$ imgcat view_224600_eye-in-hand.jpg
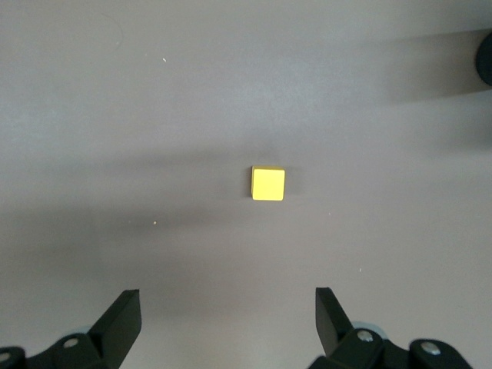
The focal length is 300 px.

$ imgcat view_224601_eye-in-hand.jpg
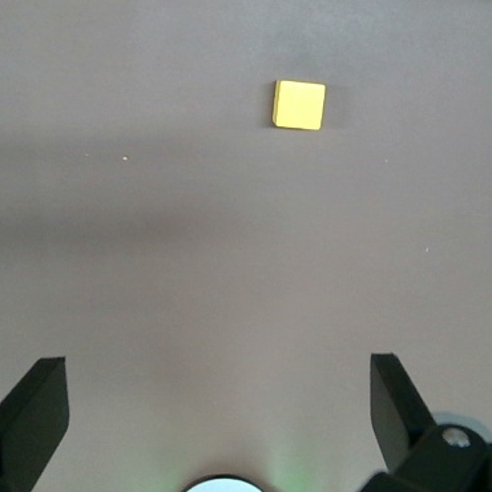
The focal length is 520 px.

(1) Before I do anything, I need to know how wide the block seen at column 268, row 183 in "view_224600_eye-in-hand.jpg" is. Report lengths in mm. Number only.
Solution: 54
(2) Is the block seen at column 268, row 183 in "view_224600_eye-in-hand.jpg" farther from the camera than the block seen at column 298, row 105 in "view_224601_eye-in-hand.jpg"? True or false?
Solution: false
